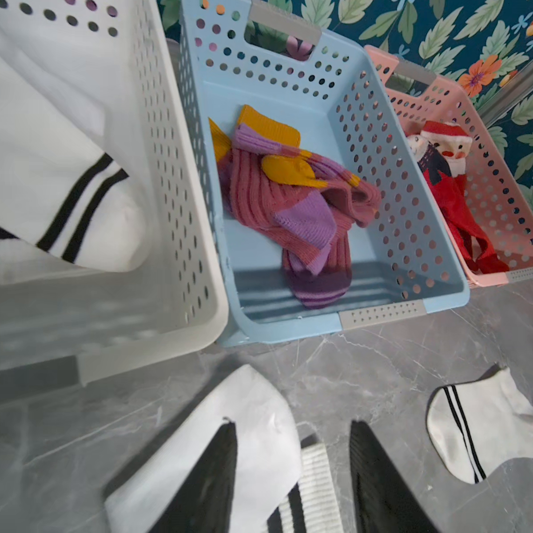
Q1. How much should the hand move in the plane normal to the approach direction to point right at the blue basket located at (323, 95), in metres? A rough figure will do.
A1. Move 0.03 m to the right and 0.10 m up.

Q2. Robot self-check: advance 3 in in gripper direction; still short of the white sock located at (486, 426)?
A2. yep

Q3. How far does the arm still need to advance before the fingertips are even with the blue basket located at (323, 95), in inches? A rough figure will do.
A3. Around 14 in forward.

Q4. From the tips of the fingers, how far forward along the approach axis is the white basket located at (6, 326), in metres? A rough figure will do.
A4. Around 0.08 m forward.

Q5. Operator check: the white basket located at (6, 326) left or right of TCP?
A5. From what I can see, left.

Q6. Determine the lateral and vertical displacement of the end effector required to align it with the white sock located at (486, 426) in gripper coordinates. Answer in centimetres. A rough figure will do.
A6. The in-plane displacement from the gripper axis to the white sock located at (486, 426) amounts to 20 cm to the right and 20 cm down.

